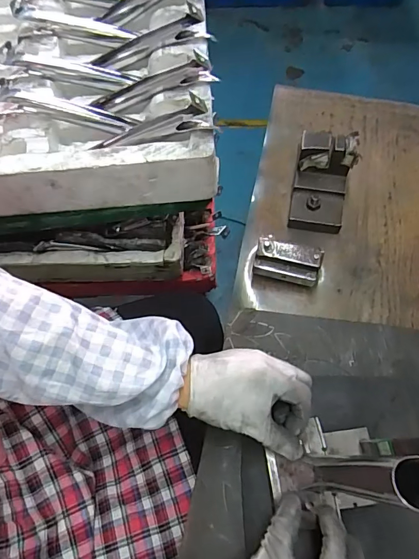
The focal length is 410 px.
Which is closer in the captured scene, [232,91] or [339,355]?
[339,355]

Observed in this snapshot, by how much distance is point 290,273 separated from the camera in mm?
448

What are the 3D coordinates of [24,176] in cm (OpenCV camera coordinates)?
(-19.4, -10.8, 42.9)

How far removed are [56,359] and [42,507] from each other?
16.9 centimetres

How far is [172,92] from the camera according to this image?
45.3 centimetres

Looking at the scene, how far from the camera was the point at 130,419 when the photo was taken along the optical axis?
1.176 ft

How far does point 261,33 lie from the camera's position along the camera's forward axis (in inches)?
66.43

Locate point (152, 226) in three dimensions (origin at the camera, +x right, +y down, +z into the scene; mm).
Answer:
(-95, -88, 678)

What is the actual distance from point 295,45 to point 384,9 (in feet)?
1.260

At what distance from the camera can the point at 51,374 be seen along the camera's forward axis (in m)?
0.342

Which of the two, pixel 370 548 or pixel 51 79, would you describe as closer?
pixel 370 548

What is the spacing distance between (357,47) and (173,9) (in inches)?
57.09

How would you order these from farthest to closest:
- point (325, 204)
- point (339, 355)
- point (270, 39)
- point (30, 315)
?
point (270, 39)
point (325, 204)
point (339, 355)
point (30, 315)

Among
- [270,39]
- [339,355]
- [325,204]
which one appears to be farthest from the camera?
[270,39]

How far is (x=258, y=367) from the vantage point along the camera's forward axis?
35.7cm

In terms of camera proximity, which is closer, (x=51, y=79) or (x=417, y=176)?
(x=51, y=79)

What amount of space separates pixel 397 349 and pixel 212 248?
38.8cm

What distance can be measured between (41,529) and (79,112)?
0.421m

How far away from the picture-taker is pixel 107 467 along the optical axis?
46.9 cm

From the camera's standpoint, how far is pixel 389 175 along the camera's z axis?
1.745 feet

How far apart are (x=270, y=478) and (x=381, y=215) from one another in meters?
0.336

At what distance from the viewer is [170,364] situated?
36.6cm

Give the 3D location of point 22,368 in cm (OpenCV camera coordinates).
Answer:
(-15.2, 7.2, 33.2)
